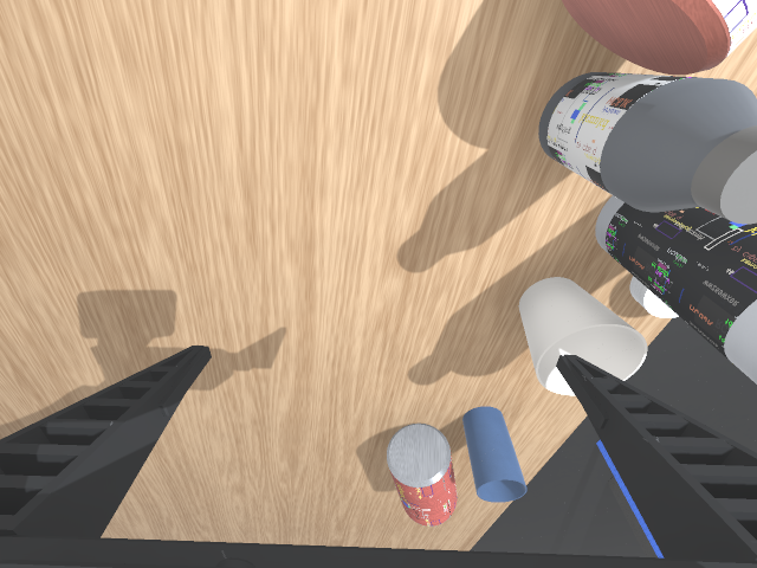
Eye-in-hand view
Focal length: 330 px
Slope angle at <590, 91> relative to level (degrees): 90
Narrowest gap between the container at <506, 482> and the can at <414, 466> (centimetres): 1.9
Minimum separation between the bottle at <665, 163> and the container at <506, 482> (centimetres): 27.5
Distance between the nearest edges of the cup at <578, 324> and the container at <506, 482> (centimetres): 12.0
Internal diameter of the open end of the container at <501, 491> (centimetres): 4.7
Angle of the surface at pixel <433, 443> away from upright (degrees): 0
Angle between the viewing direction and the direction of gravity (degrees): 34
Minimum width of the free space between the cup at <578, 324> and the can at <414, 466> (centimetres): 16.3
